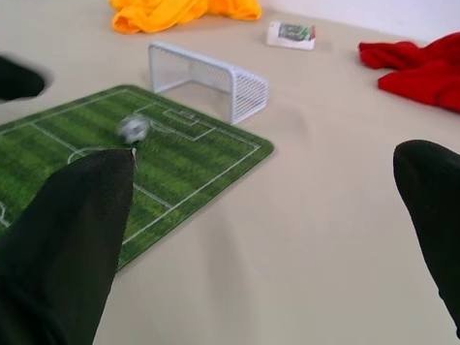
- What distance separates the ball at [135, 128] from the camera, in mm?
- 328 millimeters
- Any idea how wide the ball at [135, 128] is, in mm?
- 28 millimeters
